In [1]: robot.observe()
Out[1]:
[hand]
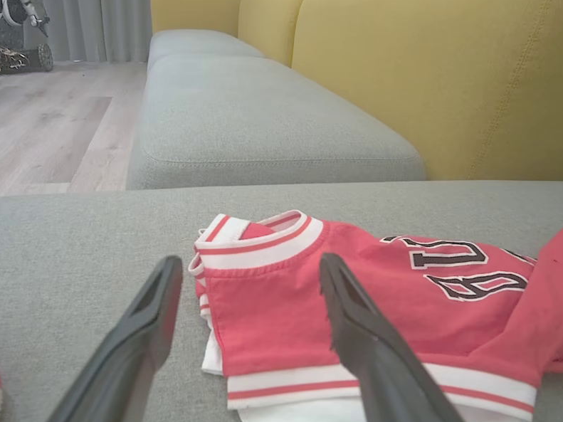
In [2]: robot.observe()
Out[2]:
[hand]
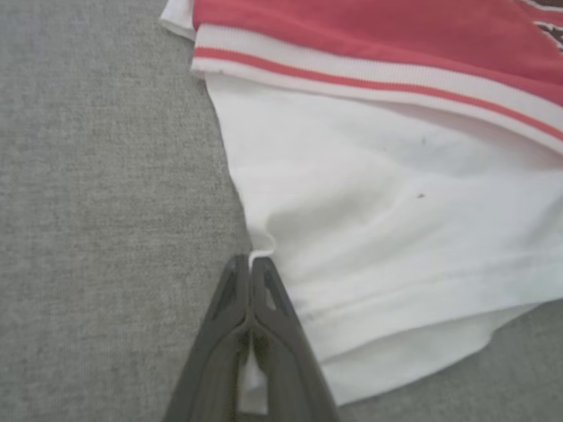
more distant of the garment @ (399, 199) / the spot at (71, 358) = the garment @ (399, 199)
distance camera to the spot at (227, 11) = 0.119 m
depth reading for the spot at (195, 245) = 0.095 m
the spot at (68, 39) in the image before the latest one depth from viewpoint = 3.007 m
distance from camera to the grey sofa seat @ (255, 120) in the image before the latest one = 0.676 m
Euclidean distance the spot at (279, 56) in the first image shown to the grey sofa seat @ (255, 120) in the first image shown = 1.127 m
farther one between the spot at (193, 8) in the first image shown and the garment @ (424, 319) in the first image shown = the spot at (193, 8) in the first image shown
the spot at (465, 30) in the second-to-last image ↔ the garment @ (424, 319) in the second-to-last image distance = 0.664 m
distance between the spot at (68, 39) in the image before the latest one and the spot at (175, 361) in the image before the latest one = 3.735 m
